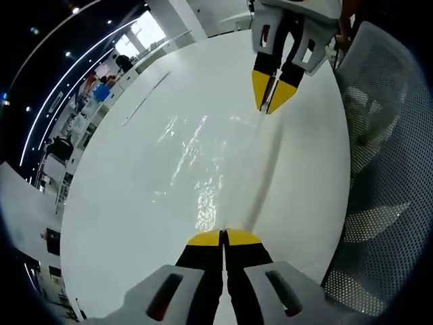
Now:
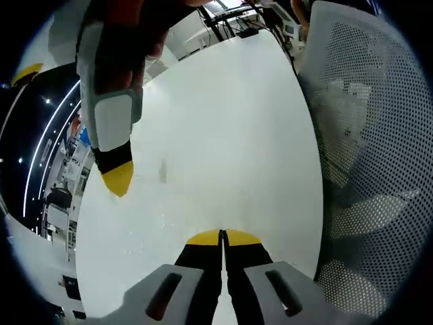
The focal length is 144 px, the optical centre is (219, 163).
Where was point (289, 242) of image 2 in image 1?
[317, 202]
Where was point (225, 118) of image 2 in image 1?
hidden
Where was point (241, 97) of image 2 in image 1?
hidden
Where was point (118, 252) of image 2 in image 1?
[117, 202]
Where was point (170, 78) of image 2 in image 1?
[206, 48]
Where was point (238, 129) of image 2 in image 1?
hidden
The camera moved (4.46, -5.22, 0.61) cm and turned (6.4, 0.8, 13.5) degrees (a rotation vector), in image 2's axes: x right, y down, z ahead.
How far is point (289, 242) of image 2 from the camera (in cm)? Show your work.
In image 1: (317, 202)
Lens distortion: too large to triangulate
Depth by eye ≈ 12.1 cm
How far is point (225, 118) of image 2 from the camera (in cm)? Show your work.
In image 1: hidden, so can't triangulate
Depth by eye ≈ 25.3 cm
